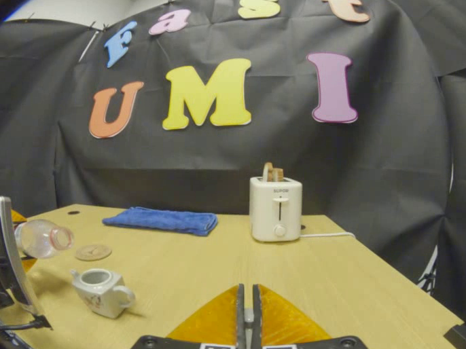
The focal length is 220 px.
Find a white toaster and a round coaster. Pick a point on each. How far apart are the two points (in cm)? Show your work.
White toaster: pixel (276, 208), depth ≈ 55.2 cm
Round coaster: pixel (92, 252), depth ≈ 43.3 cm
Gap in the image plane ≈ 45.9 cm
Depth gap = 55.2 - 43.3 = 11.9 cm
Straight-line distance = √(gap in the image plane² + depth gap²) = √(45.9² + 11.9²) = 47.4 cm
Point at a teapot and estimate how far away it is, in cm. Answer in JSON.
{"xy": [102, 290], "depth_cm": 20.5}
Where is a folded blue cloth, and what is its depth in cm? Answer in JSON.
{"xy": [160, 220], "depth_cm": 66.7}
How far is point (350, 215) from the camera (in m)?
0.753
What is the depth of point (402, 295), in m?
0.263
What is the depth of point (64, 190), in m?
1.039
